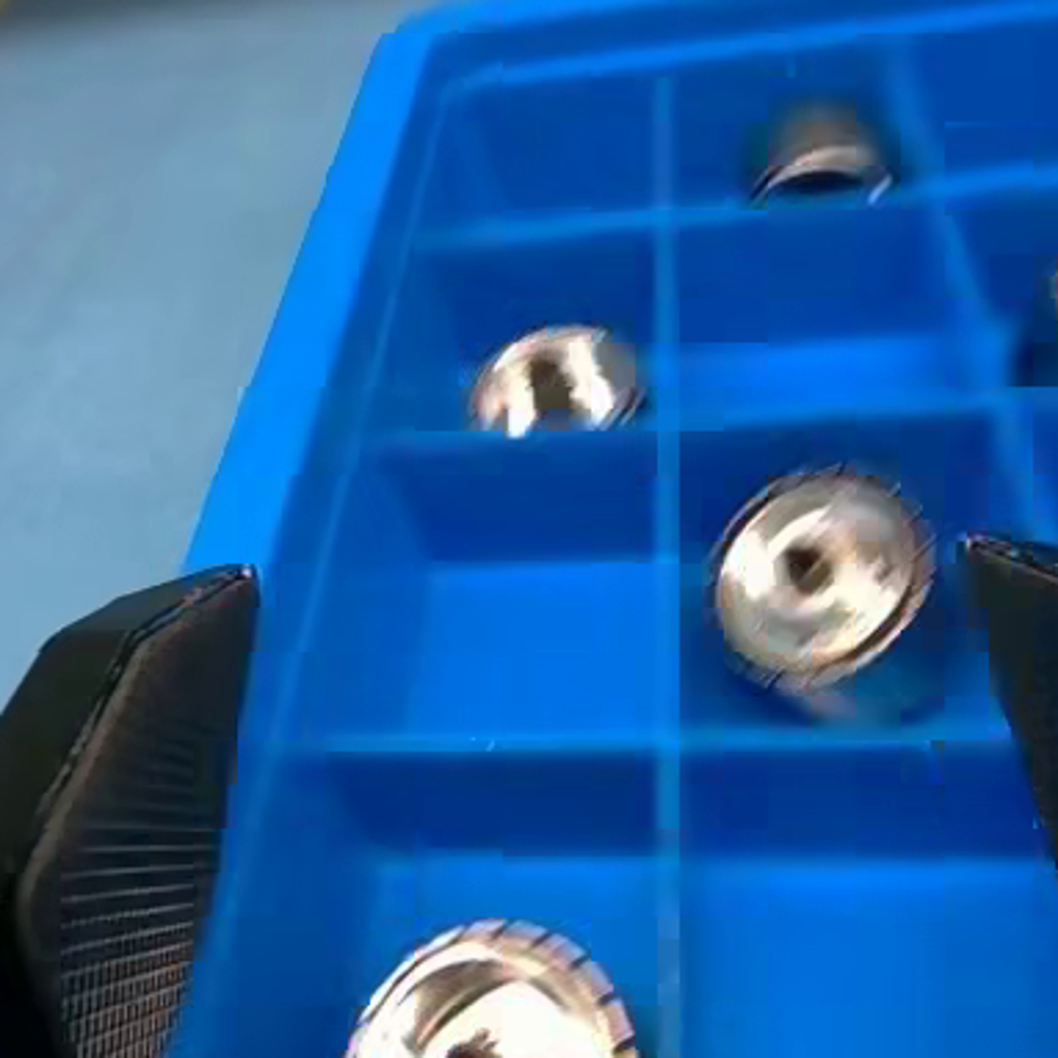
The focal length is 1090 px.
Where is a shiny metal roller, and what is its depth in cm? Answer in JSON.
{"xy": [498, 1009], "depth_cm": 13.5}
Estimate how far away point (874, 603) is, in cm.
16.2
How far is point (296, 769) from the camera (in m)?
0.15
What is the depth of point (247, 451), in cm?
16.4
